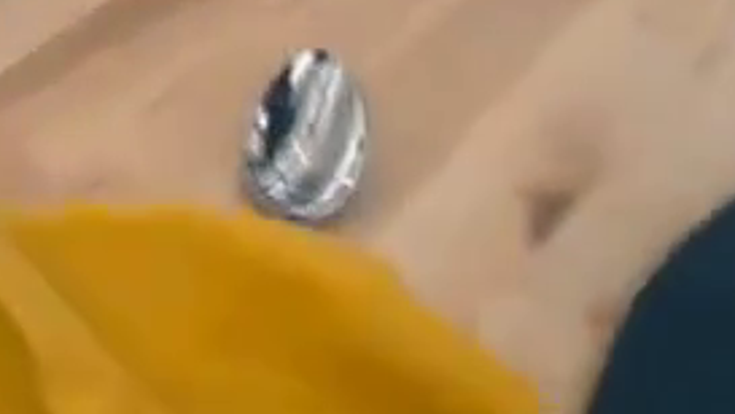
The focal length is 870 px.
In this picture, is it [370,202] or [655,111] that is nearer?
[370,202]

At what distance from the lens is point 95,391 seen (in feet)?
0.631

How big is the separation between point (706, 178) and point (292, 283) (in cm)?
17.4

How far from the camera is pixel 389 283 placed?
0.837ft

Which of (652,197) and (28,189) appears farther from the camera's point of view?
(652,197)

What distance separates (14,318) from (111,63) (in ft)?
0.461

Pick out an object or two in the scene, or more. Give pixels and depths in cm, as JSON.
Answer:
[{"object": "spoon", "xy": [310, 125], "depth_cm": 29.4}]

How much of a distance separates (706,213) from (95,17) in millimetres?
232

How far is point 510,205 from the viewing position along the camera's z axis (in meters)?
0.308

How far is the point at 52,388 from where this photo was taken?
0.613ft

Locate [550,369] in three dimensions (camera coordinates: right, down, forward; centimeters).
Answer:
(5.8, 5.2, 27.4)

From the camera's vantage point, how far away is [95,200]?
0.278m

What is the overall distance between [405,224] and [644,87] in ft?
0.407

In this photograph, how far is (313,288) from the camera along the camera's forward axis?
0.246m

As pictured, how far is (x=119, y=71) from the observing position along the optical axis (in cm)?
31.0

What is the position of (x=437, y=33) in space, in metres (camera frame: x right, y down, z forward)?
(0.026, -0.066, 0.350)

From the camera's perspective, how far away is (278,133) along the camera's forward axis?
29.2 cm

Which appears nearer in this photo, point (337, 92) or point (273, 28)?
point (337, 92)
